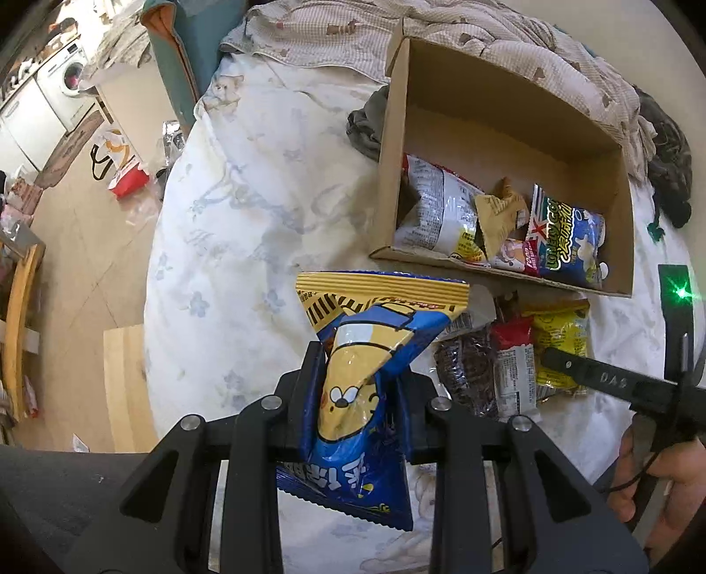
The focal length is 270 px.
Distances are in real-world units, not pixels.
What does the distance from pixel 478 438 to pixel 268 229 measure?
22.6cm

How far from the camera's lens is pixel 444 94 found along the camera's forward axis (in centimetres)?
21.1

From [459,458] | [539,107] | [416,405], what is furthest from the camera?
[539,107]

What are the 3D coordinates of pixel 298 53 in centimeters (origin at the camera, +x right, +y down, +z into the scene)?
(-10.4, -42.4, 36.0)

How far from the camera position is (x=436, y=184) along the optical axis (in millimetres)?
206

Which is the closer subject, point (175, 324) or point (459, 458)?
point (459, 458)

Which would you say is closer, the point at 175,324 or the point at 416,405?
the point at 416,405

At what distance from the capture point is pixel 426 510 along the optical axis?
158 millimetres

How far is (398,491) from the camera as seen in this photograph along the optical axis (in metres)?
0.069

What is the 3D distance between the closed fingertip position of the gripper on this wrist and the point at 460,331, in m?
0.118

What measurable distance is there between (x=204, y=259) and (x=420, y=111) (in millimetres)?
267

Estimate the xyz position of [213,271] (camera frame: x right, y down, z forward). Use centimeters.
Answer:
(-12.6, -1.1, 21.9)

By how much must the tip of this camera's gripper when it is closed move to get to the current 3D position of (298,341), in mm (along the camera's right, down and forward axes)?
(-43, 10, 75)

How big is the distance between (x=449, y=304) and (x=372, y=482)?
68 mm

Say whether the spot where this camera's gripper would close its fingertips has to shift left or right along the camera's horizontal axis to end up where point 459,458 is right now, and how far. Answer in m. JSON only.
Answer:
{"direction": "right", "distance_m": 0.025}

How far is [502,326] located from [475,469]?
0.596ft

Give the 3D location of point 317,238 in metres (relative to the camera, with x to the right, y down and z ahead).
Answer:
(-0.033, -0.040, 0.240)

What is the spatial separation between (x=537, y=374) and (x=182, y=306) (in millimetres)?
328

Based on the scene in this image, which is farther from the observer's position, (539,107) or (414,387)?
(539,107)

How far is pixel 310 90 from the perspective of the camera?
336mm

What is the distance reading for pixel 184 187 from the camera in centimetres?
25.9

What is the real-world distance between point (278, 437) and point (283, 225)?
204 mm

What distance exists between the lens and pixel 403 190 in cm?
21.1

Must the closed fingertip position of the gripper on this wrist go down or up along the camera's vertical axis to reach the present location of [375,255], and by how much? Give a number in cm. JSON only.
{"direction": "up", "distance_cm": 5.7}

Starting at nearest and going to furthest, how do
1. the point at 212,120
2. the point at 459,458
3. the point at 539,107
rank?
the point at 459,458
the point at 539,107
the point at 212,120

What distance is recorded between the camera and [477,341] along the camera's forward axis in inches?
7.99

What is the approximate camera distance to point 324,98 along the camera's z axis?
0.330 m
